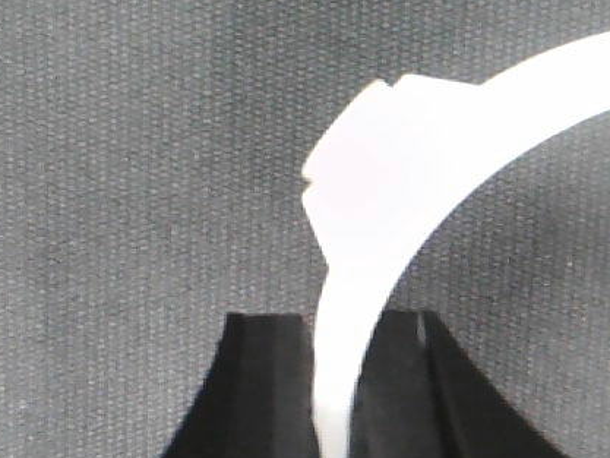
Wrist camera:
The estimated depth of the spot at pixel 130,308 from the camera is 6.8 in.
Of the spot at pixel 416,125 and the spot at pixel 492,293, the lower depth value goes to the spot at pixel 416,125.
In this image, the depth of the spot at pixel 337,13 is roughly 6.2 in.
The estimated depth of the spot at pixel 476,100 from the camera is 4.4 in.
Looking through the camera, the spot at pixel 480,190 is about 6.5 in away.
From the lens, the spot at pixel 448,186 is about 4.3 in away.
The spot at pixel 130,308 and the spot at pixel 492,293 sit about 3.3 in from each other.
